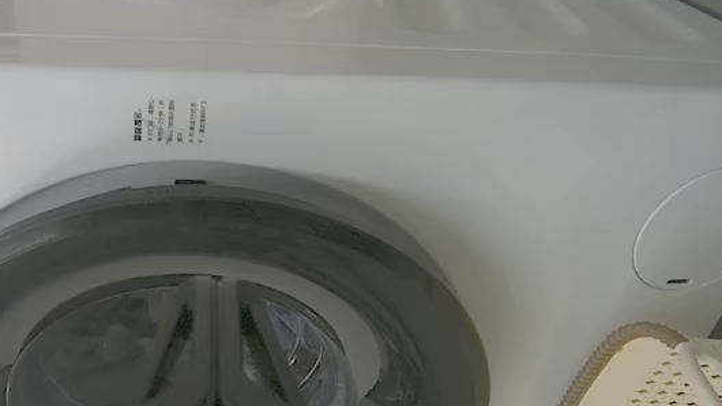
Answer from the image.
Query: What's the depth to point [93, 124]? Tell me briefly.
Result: The distance between the lens and point [93, 124] is 38.2 centimeters.
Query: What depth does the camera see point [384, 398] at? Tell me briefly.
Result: The z-distance from the camera to point [384, 398] is 52.3 centimeters.
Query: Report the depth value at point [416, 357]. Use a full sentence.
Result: The distance between the camera and point [416, 357] comes out to 48.1 centimeters.
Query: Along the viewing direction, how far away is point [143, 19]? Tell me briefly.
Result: The distance from the camera to point [143, 19] is 43.4 centimeters.
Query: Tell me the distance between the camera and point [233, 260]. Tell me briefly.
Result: The camera is separated from point [233, 260] by 40.4 centimeters.
